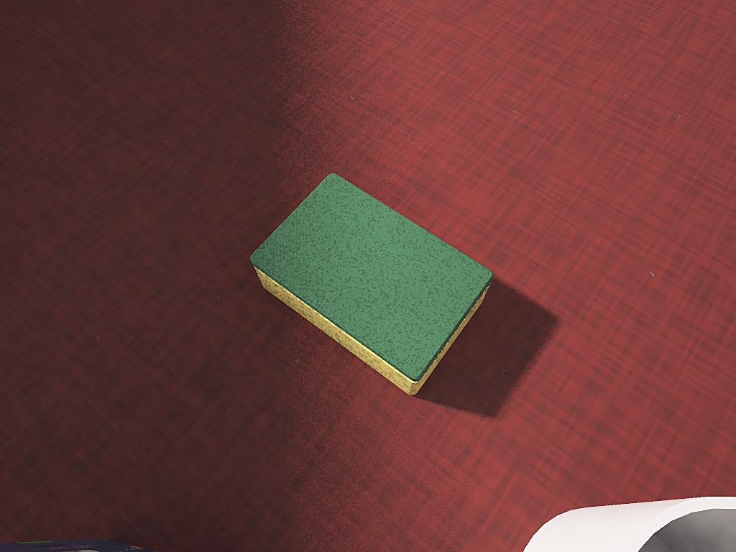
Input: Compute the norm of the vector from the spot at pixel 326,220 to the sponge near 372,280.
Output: About 0.040 m
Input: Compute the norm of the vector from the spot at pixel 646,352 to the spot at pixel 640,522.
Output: About 0.132 m
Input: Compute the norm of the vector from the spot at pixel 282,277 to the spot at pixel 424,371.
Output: About 0.077 m
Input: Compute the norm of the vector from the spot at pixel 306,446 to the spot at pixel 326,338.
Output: About 0.052 m
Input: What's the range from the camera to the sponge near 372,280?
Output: About 0.237 m
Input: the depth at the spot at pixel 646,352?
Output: About 0.253 m
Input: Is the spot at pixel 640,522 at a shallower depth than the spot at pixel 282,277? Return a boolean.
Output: True
